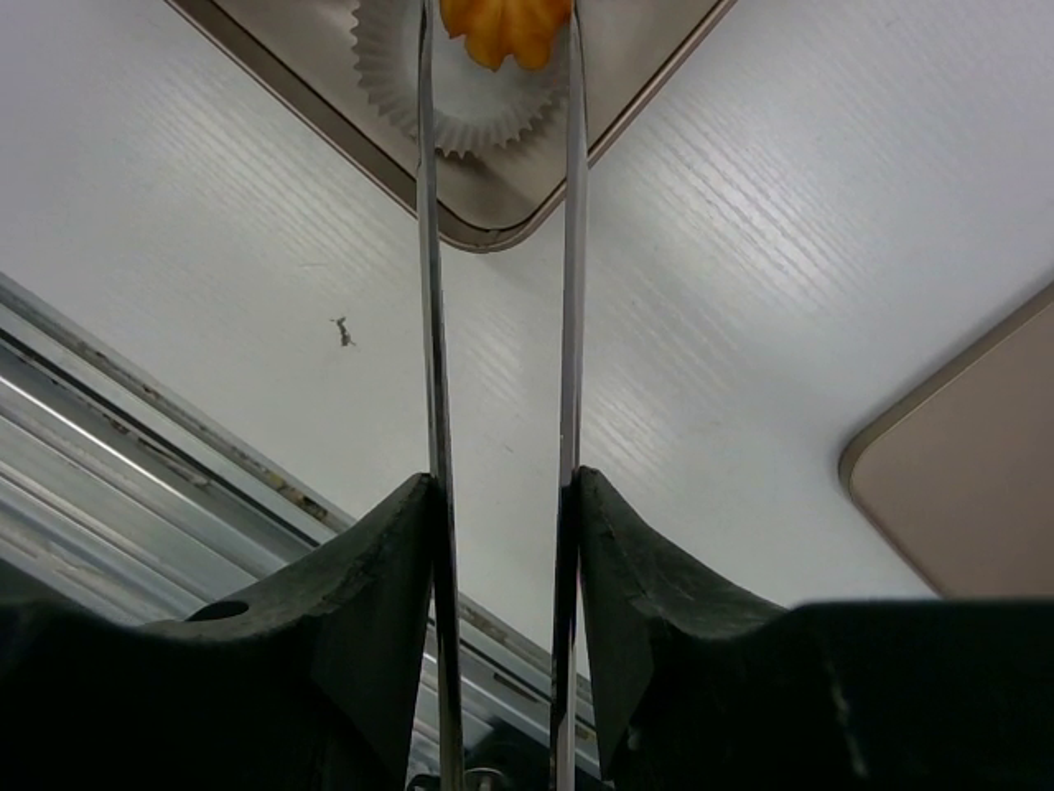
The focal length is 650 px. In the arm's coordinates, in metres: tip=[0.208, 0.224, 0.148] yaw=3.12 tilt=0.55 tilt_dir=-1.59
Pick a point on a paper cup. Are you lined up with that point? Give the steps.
Paper cup: pixel (488, 107)
Going straight down, the gripper lands at: (519, 349)
Gap right in the image ≈ -0.009 m
Gap up in the image ≈ 0.090 m
Image right, in the arm's axes = (cos(yaw), sin(yaw)) = (cos(3.12), sin(3.12)) = (-1.000, 0.022)
Image up, in the arm's axes = (-sin(yaw), cos(yaw)) = (-0.022, -1.000)
Move = gap right * image right + gap up * image up = -0.009 * (-1.000, 0.022) + 0.090 * (-0.022, -1.000) = (0.007, -0.090) m
Goal = tip + move = (0.208, 0.224) + (0.007, -0.090) = (0.215, 0.134) m
Length of the move = sqrt(0.007^2 + (-0.090)^2) = 0.090 m
Lined up (within 0.02 m)? 0.090 >= 0.02, so no
